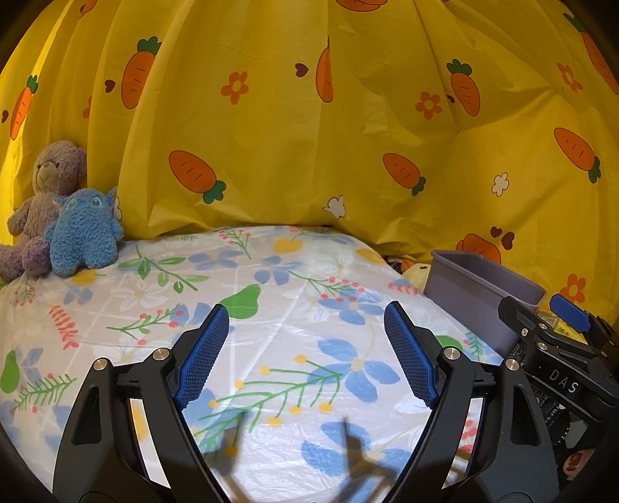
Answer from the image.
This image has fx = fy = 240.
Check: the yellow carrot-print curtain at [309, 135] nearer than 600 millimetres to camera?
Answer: Yes
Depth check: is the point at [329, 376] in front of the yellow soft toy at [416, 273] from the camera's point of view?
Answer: Yes
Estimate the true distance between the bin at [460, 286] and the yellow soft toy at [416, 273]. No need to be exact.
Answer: Close to 219 millimetres.
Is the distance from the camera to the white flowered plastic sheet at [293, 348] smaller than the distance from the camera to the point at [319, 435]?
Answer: No
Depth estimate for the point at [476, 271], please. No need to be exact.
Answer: Its depth is about 463 millimetres.
